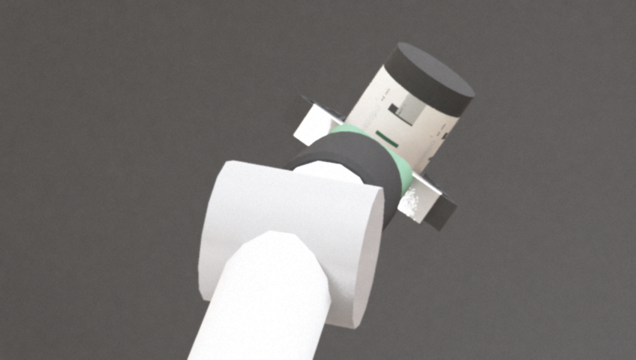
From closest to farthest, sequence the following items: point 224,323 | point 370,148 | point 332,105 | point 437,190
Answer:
point 224,323 → point 370,148 → point 437,190 → point 332,105

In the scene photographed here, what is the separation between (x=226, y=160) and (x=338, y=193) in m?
1.40

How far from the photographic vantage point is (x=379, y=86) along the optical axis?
1.03 metres

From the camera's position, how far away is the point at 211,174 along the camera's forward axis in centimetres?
217.2

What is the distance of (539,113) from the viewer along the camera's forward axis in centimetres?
221.4

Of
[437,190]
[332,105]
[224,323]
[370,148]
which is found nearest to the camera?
[224,323]

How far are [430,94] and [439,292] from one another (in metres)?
1.07

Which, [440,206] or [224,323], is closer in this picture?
[224,323]

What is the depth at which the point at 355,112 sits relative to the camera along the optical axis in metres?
1.04

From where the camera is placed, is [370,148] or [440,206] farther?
[440,206]

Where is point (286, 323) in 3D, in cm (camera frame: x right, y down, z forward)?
(-1.3, 6.1, 74.8)

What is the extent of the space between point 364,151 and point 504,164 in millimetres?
1280

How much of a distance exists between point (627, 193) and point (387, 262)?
0.31 metres

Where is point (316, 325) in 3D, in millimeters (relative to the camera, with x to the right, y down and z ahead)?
(0, 63, 767)

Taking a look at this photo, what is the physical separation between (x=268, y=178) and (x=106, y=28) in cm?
154.8

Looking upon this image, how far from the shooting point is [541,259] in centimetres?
208.7

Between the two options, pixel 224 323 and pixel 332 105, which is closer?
pixel 224 323

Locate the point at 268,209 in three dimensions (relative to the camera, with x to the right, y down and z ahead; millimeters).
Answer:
(-22, 13, 788)

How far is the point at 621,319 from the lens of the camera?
6.678ft

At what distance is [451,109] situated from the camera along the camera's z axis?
3.349ft

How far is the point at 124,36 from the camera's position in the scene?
2307mm

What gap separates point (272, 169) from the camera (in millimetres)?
811

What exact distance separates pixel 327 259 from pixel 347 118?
0.27m
